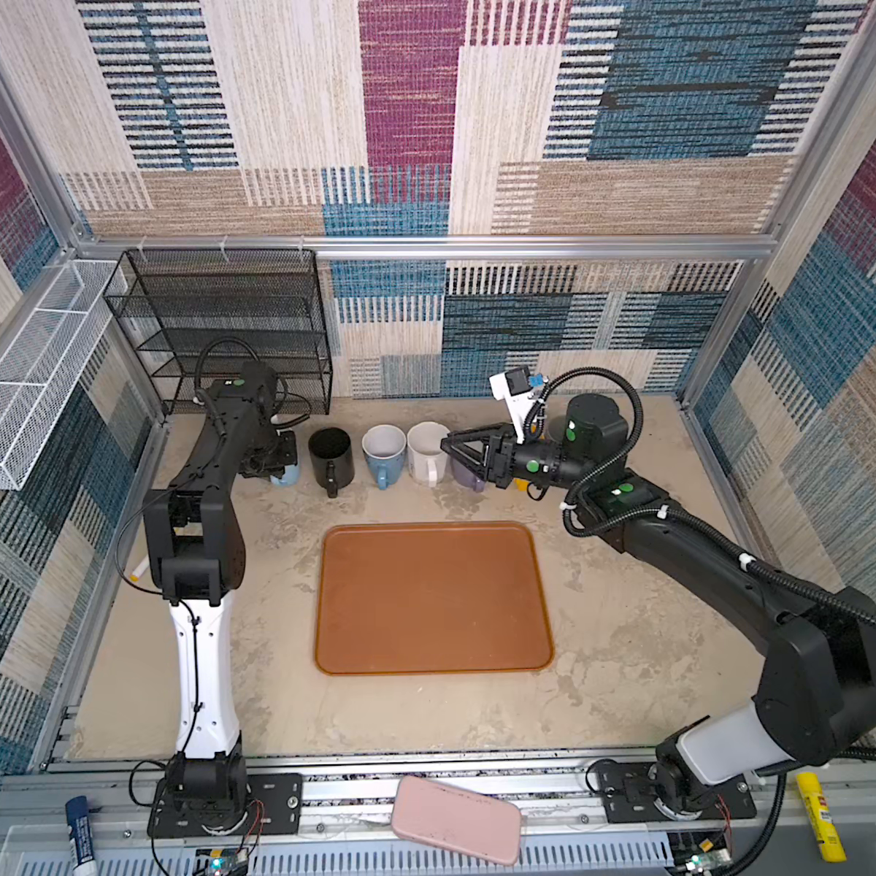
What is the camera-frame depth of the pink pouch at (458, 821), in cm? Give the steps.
Edge pixels: (393, 804), (522, 838)
Actual size ≈ 16.8 cm
Apparent size = √((522 - 393)² + (838 - 804)²) = 133 px
Focal length ≈ 550 px
Distance = focal length × actual size / apparent size = 550 × 16.8 / 133 = 69.5 cm
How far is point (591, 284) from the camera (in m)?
1.06
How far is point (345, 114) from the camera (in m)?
0.81
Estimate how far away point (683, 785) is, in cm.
66.2
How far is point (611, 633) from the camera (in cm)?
89.8
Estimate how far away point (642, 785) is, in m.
0.75
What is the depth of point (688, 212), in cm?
94.7
